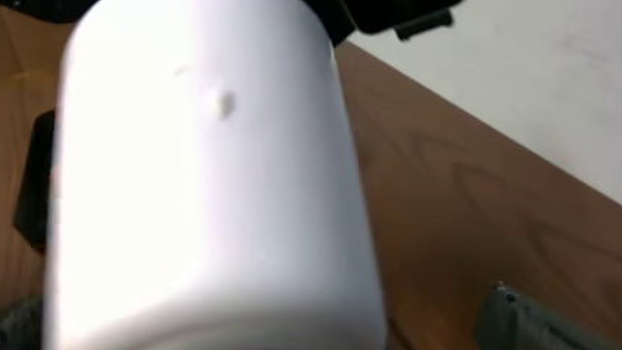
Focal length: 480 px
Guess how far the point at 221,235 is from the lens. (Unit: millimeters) 73 millimeters.
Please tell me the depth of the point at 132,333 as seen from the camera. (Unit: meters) 0.067 meters.
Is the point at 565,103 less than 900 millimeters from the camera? Yes.
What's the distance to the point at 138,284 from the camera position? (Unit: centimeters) 6.9 centimeters.
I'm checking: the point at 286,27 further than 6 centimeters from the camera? Yes.
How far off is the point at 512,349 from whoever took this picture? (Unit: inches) 3.5 inches.
